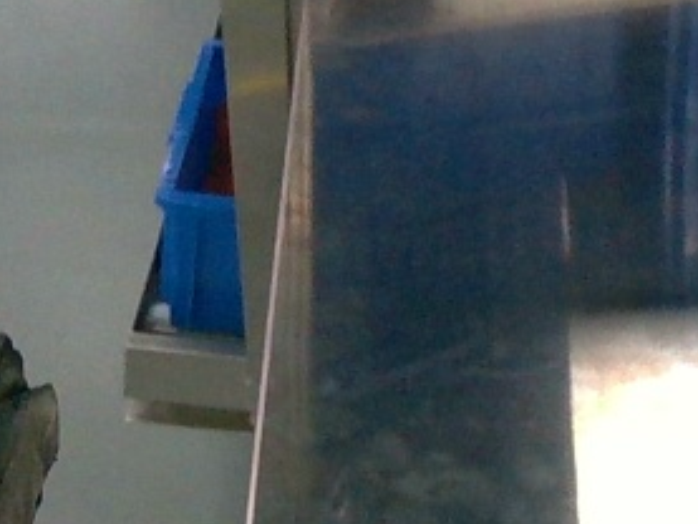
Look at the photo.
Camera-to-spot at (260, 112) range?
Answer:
Looks like 78.1 cm.
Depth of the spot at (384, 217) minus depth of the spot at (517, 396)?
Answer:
by 8.9 cm
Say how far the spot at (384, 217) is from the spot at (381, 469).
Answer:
~14.2 cm
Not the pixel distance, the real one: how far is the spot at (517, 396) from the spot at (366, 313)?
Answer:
It comes to 6.7 cm.
